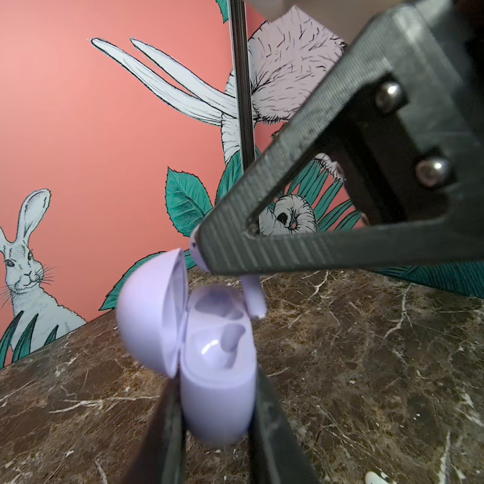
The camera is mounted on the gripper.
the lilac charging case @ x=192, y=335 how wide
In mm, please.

29 millimetres

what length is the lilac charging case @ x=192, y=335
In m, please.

0.048 metres

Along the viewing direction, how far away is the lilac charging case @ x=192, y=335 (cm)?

7.8 centimetres

